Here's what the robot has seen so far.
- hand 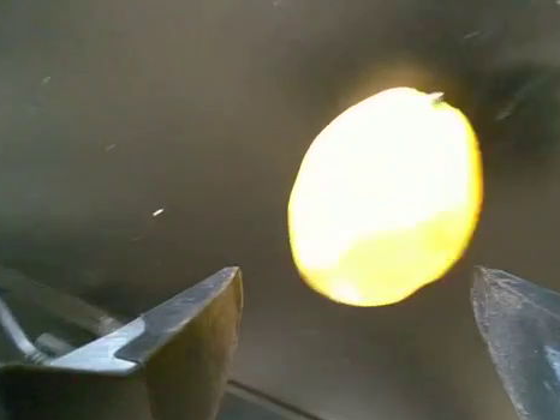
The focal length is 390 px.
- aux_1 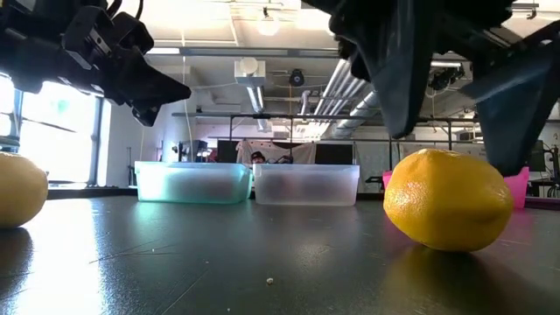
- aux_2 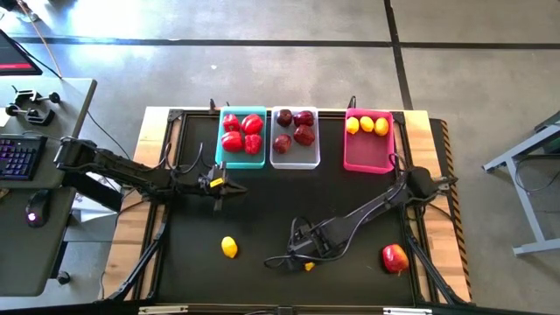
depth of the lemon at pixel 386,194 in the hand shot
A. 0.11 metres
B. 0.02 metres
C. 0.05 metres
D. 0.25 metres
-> A.
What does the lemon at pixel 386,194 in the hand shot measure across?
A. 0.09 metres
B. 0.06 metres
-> B.
